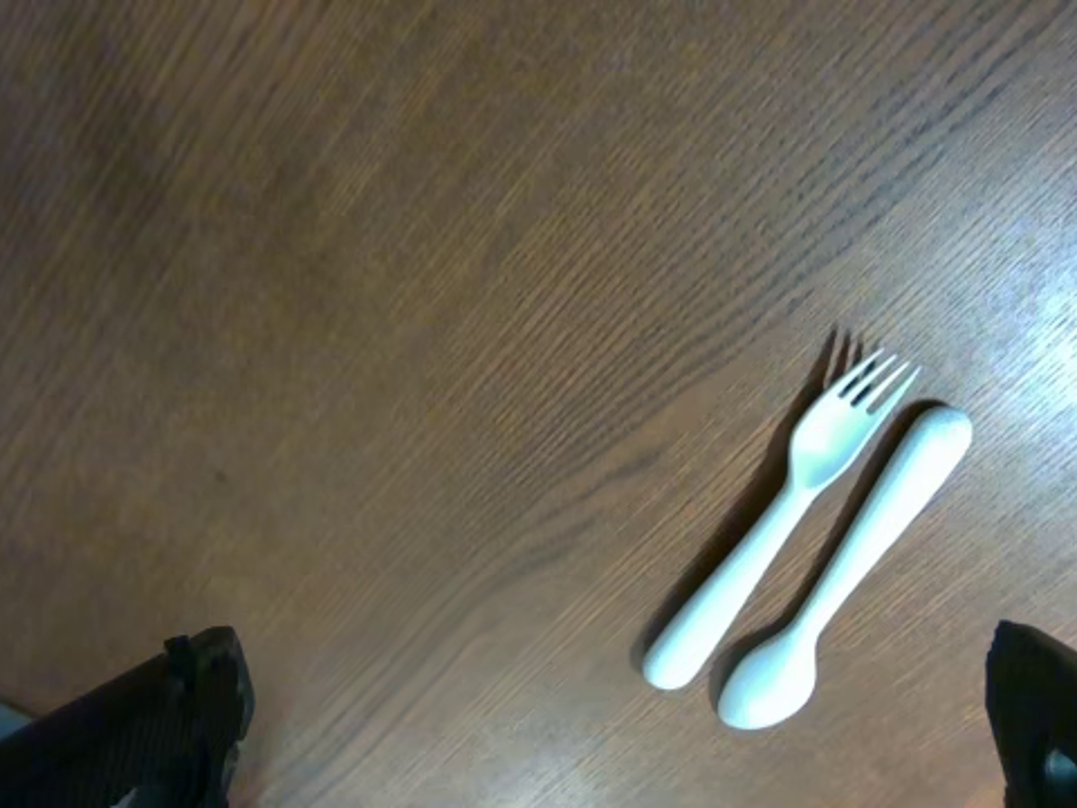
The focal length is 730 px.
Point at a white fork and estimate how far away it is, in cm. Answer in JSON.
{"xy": [838, 425], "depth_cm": 25.4}
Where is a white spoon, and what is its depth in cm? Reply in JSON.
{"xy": [772, 676], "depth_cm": 29.1}
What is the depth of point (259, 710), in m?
0.307
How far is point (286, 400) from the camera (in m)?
0.257
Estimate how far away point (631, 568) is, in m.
0.282
